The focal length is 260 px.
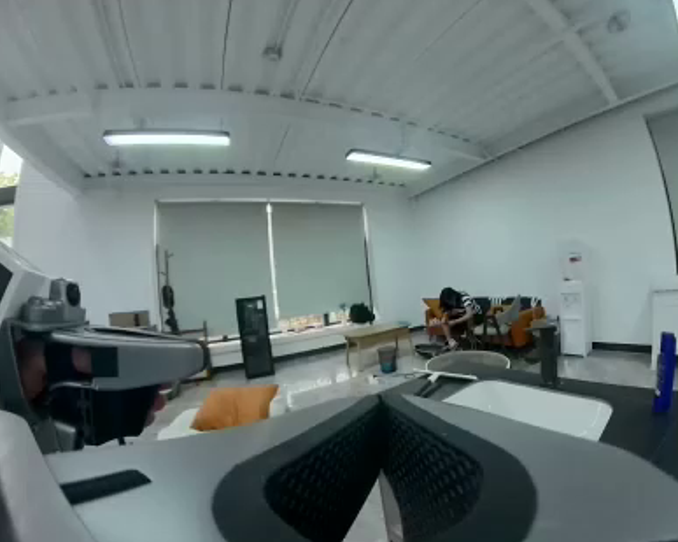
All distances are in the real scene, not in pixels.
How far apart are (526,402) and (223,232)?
4.137m

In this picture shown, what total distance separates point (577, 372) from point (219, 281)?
4.577 metres

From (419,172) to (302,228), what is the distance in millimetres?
2182

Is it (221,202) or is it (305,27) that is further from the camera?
(221,202)

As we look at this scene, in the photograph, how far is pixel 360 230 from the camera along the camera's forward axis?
4.619m

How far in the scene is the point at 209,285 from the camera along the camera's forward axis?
3.833 m

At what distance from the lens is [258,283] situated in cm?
407.4

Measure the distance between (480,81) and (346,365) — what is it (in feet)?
11.517

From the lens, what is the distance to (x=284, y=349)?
12.766ft

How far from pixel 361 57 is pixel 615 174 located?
9.202 ft

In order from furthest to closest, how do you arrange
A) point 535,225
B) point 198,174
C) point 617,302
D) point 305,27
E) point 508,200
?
point 198,174, point 508,200, point 535,225, point 617,302, point 305,27

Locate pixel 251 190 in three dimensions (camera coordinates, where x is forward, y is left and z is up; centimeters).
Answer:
(396.0, 136.4, 122.2)

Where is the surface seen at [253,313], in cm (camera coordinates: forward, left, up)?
(328.7, 107.6, -52.1)

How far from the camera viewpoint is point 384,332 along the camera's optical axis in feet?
10.864

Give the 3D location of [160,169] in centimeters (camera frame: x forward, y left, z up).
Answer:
(323.6, 247.5, 134.9)

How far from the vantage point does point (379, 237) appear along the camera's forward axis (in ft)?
15.285

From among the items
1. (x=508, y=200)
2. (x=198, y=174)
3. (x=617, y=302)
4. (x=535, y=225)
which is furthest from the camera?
(x=198, y=174)

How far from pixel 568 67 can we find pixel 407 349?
381.5 centimetres

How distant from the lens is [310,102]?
228.1cm

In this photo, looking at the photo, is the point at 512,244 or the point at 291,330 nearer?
the point at 512,244

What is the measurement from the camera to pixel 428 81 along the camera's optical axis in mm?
1965

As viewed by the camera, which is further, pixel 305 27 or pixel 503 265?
pixel 503 265

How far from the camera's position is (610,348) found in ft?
6.297
